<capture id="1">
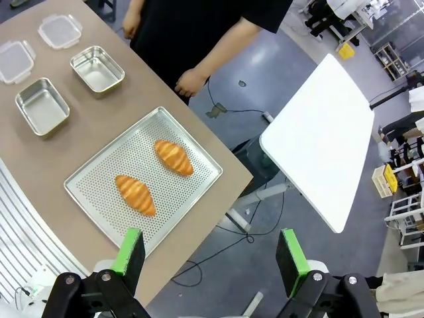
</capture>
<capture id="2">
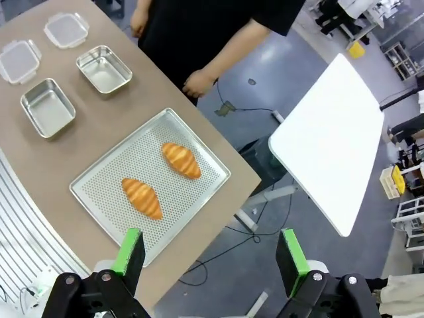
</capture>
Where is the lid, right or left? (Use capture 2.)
Left
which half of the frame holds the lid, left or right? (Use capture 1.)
Left
